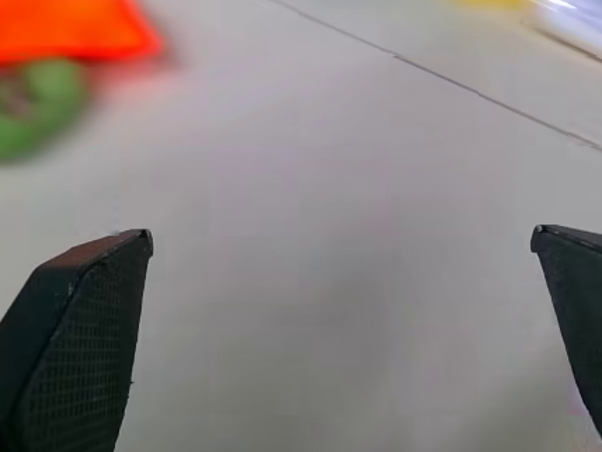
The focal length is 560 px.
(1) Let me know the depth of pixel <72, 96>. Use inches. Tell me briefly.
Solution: In this image, the depth of pixel <72, 96> is roughly 10.5in.
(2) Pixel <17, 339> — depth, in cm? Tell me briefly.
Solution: Pixel <17, 339> is at a depth of 6.3cm.
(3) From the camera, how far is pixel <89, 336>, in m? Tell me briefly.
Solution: Along the camera's viewing axis, pixel <89, 336> is 0.071m out.
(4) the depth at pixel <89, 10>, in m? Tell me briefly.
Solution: Measured from the camera, pixel <89, 10> is 0.304m away.
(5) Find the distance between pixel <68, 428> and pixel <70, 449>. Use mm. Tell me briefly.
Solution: The direct distance between pixel <68, 428> and pixel <70, 449> works out to 3mm.
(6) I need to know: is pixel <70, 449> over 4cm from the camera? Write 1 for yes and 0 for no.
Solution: 1
